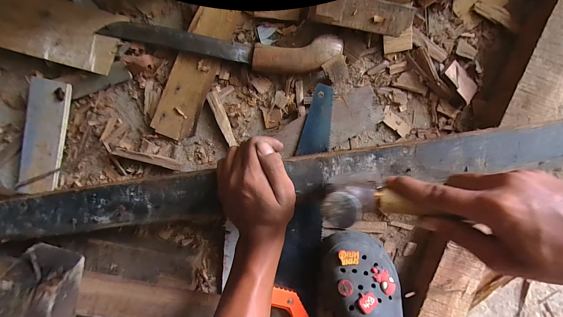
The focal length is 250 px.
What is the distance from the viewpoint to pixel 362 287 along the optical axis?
35.8 cm

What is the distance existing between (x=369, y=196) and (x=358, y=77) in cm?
22.7

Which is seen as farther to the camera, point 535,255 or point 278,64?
point 278,64

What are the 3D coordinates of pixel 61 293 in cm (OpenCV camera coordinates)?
(-25.9, 15.9, 30.2)

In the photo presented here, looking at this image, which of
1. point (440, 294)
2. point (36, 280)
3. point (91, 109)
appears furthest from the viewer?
point (91, 109)

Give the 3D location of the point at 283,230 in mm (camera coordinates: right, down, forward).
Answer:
(2, 82, 291)

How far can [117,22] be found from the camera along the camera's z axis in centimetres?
39.1

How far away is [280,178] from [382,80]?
249mm

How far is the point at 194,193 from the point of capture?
0.319m

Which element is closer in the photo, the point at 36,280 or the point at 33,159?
the point at 36,280

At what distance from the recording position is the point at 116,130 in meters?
0.411

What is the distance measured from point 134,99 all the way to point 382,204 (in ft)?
1.307

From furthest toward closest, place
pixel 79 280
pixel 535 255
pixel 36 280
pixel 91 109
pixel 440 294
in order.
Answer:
pixel 91 109, pixel 440 294, pixel 79 280, pixel 36 280, pixel 535 255

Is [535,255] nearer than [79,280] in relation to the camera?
Yes

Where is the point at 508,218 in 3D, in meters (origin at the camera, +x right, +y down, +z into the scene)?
(0.163, 0.043, 0.183)

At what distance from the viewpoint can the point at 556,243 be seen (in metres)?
0.172

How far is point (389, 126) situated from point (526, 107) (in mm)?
169

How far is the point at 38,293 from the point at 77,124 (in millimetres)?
249

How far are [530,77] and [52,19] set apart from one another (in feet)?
2.290

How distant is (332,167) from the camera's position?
31.7 cm

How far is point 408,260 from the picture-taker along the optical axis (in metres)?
0.407

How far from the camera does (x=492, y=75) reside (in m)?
0.383

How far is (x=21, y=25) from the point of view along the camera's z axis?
0.396m
